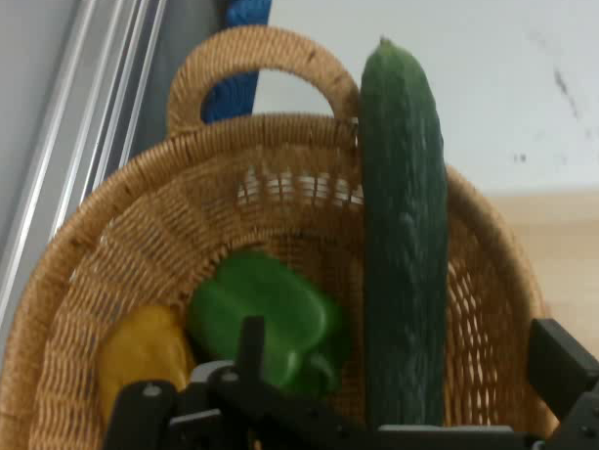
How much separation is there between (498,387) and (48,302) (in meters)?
0.24

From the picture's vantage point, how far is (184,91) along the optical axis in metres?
0.31

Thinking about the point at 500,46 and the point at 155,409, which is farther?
the point at 500,46

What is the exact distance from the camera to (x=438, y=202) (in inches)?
10.53

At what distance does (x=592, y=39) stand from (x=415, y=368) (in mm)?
304

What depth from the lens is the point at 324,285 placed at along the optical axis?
37.0 cm

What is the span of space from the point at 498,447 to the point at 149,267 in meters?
0.29

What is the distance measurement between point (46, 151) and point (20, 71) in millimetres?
70

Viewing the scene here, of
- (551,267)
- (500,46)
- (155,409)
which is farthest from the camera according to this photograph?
(500,46)

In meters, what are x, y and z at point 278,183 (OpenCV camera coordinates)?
(-0.013, -0.026, 0.365)

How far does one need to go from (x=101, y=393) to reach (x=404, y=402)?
0.512 feet

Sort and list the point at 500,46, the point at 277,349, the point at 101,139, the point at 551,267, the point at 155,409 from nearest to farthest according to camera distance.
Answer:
the point at 155,409, the point at 277,349, the point at 551,267, the point at 500,46, the point at 101,139

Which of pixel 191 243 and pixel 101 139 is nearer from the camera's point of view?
pixel 191 243

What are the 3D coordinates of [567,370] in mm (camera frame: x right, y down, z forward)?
(66, 36, 148)

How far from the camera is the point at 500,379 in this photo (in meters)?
0.30

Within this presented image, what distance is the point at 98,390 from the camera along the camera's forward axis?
335mm

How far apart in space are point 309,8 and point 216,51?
216 mm

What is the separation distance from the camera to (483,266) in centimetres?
30.5

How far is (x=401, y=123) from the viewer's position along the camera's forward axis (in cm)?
27.0

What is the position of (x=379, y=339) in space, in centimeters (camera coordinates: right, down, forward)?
(3.6, 5.1, 26.4)

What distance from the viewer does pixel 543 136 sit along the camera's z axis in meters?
0.41

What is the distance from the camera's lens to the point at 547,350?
15.9cm

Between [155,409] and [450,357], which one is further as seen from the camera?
[450,357]
